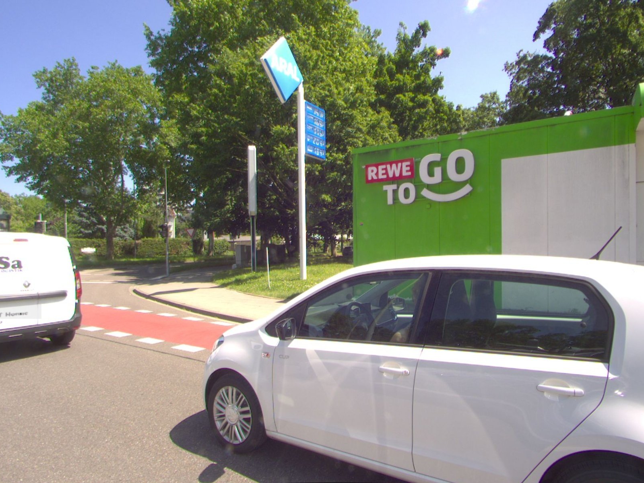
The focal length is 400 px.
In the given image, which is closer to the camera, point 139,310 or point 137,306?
point 139,310

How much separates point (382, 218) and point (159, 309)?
6260 millimetres

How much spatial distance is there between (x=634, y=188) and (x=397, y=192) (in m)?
4.61

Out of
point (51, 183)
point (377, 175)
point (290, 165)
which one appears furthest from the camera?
point (51, 183)

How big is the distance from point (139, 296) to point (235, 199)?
937 centimetres

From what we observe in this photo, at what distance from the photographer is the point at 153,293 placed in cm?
1361

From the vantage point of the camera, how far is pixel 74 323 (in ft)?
20.4

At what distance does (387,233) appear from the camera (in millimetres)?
9767

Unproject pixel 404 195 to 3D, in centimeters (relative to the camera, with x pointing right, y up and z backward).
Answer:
(198, 105, -942)

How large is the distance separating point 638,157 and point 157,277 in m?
22.3

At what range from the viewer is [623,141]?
281 inches

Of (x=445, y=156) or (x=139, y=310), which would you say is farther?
(x=139, y=310)

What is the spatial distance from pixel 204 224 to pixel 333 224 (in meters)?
11.4

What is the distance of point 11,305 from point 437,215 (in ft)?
26.0

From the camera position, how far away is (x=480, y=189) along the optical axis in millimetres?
8514

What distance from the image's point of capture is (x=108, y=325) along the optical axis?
8171 mm

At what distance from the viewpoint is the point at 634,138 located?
7053 millimetres

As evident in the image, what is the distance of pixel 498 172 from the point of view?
8336 mm

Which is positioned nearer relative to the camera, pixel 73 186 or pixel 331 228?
pixel 331 228

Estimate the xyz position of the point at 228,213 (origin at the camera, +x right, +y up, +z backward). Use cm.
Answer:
(-515, 148, -2194)

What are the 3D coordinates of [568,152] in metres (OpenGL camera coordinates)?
(4.83, 1.67, -7.61)

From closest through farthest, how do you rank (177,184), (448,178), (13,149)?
(448,178)
(13,149)
(177,184)

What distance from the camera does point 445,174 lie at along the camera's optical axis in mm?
8950
